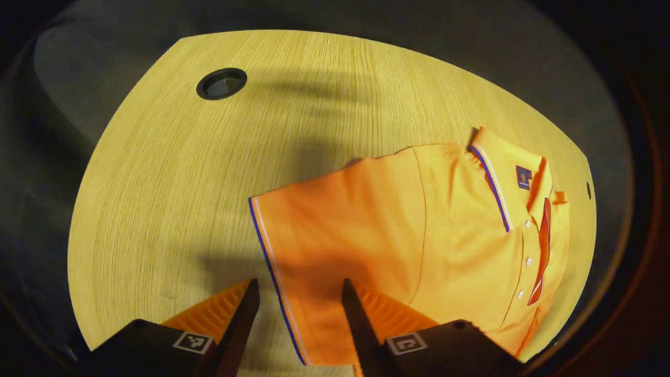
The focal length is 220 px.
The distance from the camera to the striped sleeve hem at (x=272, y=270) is 15.1 cm.
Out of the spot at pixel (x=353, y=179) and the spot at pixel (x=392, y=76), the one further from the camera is the spot at pixel (x=392, y=76).
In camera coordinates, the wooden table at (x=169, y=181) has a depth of 15.5 cm.
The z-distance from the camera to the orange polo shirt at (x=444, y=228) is 17.6 cm.
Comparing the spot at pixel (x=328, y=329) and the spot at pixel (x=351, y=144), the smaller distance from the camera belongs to the spot at pixel (x=328, y=329).
